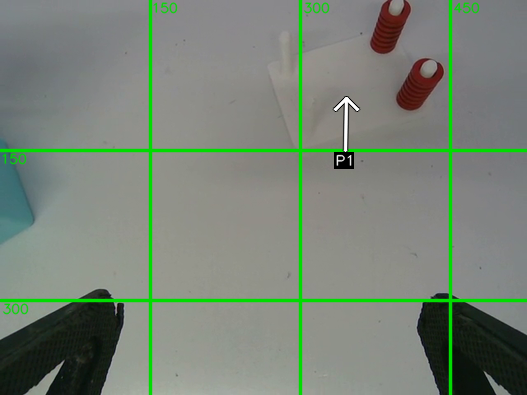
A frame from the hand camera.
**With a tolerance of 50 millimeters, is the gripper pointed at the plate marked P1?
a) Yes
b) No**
b

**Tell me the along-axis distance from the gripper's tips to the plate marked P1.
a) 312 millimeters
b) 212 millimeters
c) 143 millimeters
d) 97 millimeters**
a

